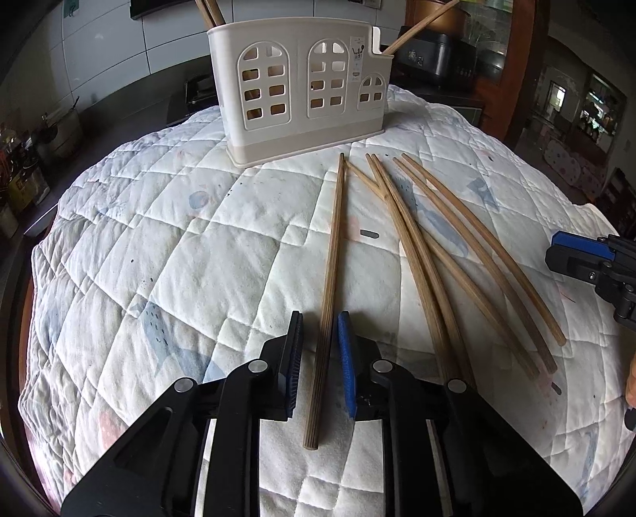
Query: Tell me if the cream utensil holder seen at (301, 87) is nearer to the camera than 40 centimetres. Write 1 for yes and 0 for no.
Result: 1
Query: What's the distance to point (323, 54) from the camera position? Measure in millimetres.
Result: It's roughly 166 millimetres from the lens.
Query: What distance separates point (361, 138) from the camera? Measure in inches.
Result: The camera is 10.5 inches from point (361, 138).
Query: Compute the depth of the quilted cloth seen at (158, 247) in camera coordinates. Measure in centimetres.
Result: The depth is 16.1 centimetres.
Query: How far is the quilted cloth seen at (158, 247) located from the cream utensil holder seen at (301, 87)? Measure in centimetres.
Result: About 18.6 centimetres, straight-line.
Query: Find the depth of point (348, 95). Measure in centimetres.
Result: Maybe 21.5 centimetres.
